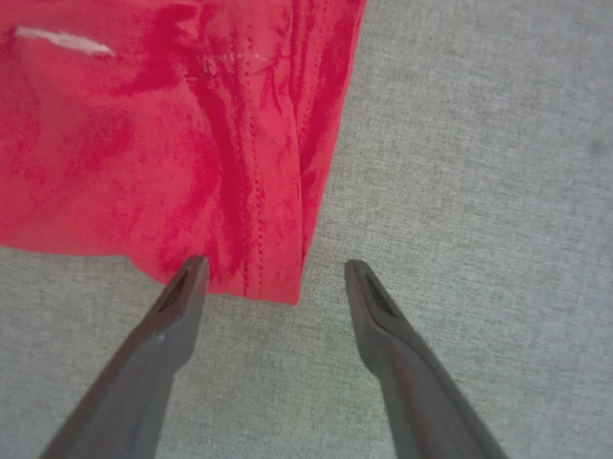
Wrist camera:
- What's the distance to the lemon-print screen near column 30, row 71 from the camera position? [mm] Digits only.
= lemon-print screen not visible
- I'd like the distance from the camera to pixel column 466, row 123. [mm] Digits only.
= 122
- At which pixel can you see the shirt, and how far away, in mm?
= column 94, row 138, 105 mm
